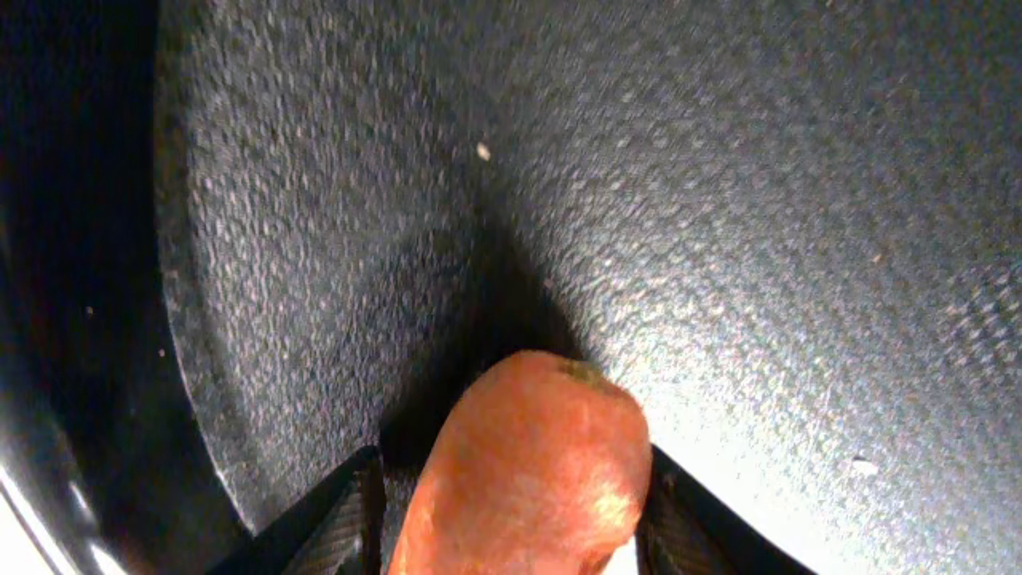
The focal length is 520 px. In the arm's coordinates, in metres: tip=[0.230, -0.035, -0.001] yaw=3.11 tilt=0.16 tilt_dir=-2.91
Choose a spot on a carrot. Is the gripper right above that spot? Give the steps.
Carrot: at (534, 481)
Going straight down, the gripper lands at: (500, 440)
Error right in the image: about 0.000 m
Error up in the image: about 0.016 m (measured parallel to the ground, though from here the point appears below the landing spot)
Image right, in the arm's axes = (cos(yaw), sin(yaw)) = (cos(3.11), sin(3.11)) = (-1.000, 0.032)
Image up, in the arm's axes = (-sin(yaw), cos(yaw)) = (-0.032, -1.000)
Move = error right * image right + error up * image up = 0.000 * (-1.000, 0.032) + 0.016 * (-0.032, -1.000) = (-0.001, -0.016) m
Target = tip + move = (0.230, -0.035) + (-0.001, -0.016) = (0.229, -0.051) m
Length of the move = sqrt((-0.001)^2 + (-0.016)^2) = 0.016 m
Lined up (within 0.02 m)? 0.016 < 0.02, so yes
